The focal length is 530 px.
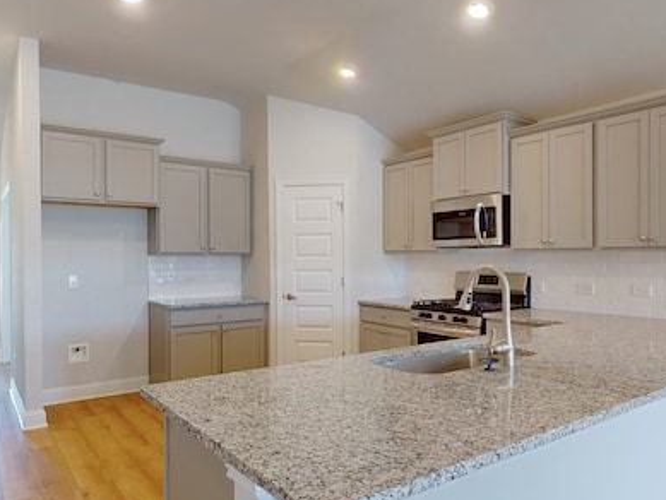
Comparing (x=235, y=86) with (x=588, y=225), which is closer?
(x=588, y=225)

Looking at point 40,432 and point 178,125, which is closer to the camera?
point 40,432

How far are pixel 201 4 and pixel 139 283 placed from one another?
266 cm

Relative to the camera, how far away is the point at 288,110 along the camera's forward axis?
5.07 metres

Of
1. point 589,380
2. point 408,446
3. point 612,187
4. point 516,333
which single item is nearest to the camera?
point 408,446

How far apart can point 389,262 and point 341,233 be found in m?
0.62

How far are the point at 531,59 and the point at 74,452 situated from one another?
394 cm

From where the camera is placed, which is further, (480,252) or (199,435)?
(480,252)

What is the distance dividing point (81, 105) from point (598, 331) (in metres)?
4.45

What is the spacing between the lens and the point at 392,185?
5.15 m

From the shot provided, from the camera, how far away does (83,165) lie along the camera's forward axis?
4.41m

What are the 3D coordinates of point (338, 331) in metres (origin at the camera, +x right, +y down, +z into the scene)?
(0.05, 0.76, 4.98)

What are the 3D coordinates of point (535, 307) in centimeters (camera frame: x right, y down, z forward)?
(158, 45, 412)

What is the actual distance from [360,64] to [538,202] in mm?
1745

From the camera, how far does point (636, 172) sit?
327 cm

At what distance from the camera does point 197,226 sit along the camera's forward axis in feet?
16.5

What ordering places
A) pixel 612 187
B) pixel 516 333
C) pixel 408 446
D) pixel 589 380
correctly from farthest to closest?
pixel 612 187 → pixel 516 333 → pixel 589 380 → pixel 408 446

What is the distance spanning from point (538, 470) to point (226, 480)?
3.32 feet

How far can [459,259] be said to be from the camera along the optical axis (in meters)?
4.80

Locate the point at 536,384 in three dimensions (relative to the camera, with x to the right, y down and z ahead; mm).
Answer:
(635, 418, 1634)

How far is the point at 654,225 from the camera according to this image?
10.4ft

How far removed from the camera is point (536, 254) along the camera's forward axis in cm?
414

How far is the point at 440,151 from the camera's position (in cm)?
445
